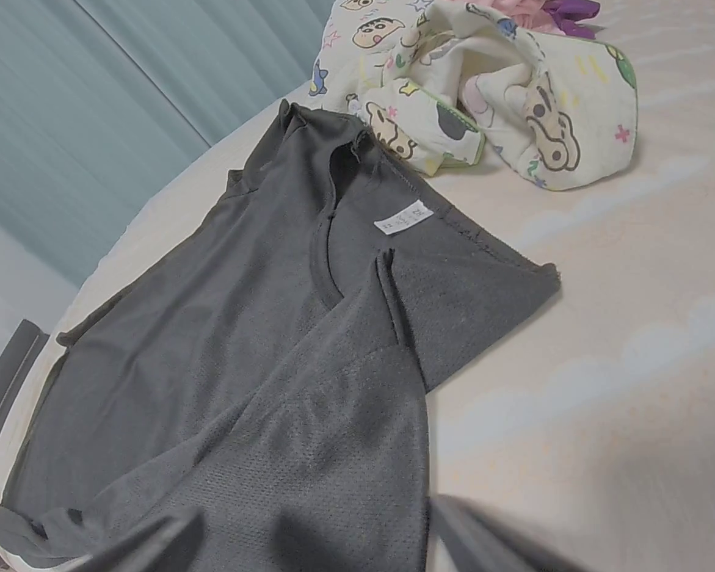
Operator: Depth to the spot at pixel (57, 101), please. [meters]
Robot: 1.133
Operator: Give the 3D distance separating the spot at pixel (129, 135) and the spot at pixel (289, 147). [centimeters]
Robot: 167.3
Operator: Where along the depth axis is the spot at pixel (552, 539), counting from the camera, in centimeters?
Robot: 6.3
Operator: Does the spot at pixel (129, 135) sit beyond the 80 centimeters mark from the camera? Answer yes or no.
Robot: yes
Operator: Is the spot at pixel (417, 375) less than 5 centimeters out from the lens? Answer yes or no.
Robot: no
